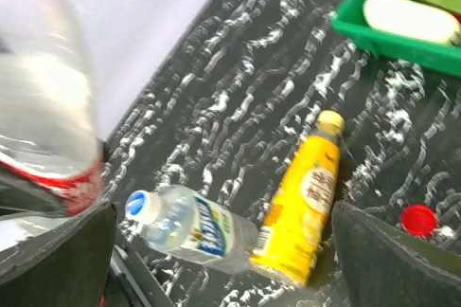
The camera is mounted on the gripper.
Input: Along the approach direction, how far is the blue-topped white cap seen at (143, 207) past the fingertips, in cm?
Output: 11.5 cm
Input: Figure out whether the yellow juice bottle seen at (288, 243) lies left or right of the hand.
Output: right
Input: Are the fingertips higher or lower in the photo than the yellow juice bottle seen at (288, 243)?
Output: higher
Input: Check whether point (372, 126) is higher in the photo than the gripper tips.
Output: yes
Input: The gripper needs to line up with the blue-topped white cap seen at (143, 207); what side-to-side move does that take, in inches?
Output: left: 3.2 in
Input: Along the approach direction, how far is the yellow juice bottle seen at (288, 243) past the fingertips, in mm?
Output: 113 mm
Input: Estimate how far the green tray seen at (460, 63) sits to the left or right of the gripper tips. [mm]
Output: right: 253 mm
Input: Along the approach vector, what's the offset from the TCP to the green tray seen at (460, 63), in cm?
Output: 25.9 cm
